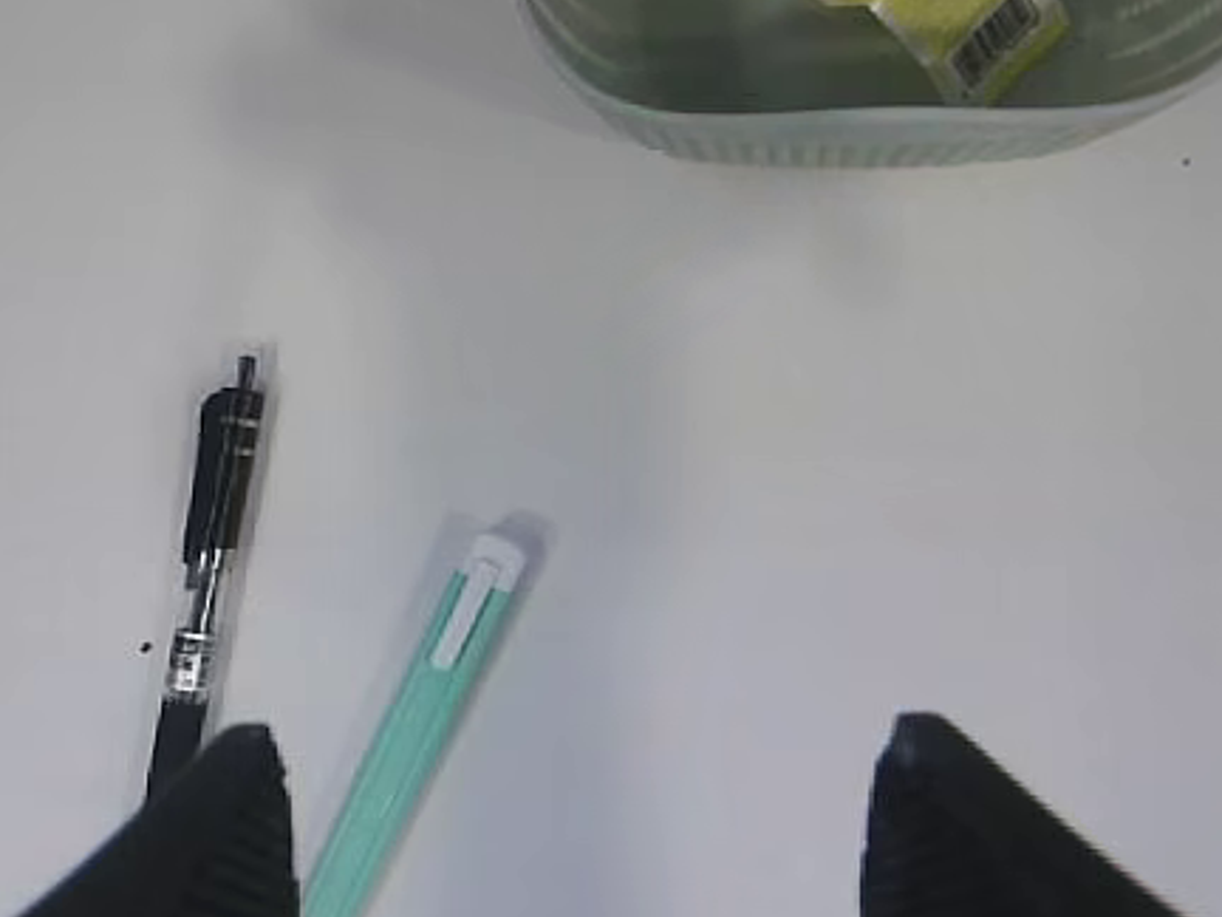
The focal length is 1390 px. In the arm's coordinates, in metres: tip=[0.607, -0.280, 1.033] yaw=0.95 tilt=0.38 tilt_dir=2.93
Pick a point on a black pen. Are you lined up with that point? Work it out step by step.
Black pen: at (233, 408)
Where the gripper would land: (696, 495)
Error right in the picture ≈ -0.121 m
Error up in the picture ≈ 0.023 m
Picture right, in the arm's axes = (cos(yaw), sin(yaw)) = (cos(0.95), sin(0.95)) = (0.582, 0.813)
Picture up, in the arm's axes = (-sin(yaw), cos(yaw)) = (-0.813, 0.582)
Move = error right · picture right + error up · picture up = -0.121 · (0.582, 0.813) + 0.023 · (-0.813, 0.582) = (-0.089, -0.085) m
Goal = tip + move = (0.607, -0.280) + (-0.089, -0.085) = (0.518, -0.365) m
Length of the move = √((-0.089)² + (-0.085)²) = 0.123 m
Lined up (within 0.02 m)? 0.123 ≥ 0.02, so no
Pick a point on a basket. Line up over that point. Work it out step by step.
Basket: at (668, 26)
Where the gripper would land: (696, 495)
Error right in the picture ≈ -0.008 m
Error up in the picture ≈ 0.121 m
Picture right, in the arm's axes = (cos(yaw), sin(yaw)) = (cos(0.95), sin(0.95)) = (0.582, 0.813)
Picture up, in the arm's axes = (-sin(yaw), cos(yaw)) = (-0.813, 0.582)
Move = error right · picture right + error up · picture up = -0.008 · (0.582, 0.813) + 0.121 · (-0.813, 0.582) = (-0.103, 0.064) m
Goal = tip + move = (0.607, -0.280) + (-0.103, 0.064) = (0.504, -0.216) m
Length of the move = √((-0.103)² + 0.064²) = 0.121 m
Lined up before moving (within 0.02 m)? 0.121 ≥ 0.02, so no
